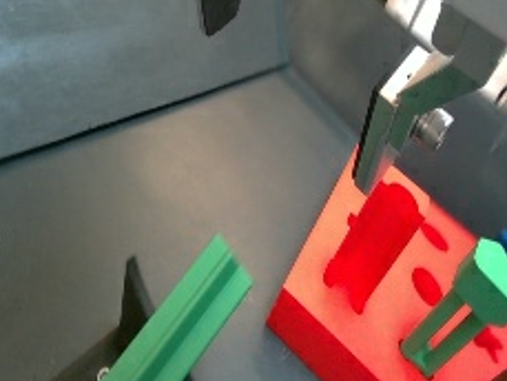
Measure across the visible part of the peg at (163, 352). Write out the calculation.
Actual span ~ 3.8 cm
Edge pixels: (137, 332), (189, 373)
Apparent span = sqrt((189 - 137)**2 + (373 - 332)**2) = 66 px
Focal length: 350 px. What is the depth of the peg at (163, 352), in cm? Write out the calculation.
Distance from the camera = focal length * actual span / apparent span = 350 * 3.8 / 66 = 20.2 cm
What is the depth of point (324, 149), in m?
0.52
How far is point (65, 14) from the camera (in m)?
0.36
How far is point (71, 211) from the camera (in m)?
0.32
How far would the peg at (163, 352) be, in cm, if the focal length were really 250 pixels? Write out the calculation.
Distance from the camera = focal length * actual span / apparent span = 250 * 3.8 / 66 = 14.4 cm
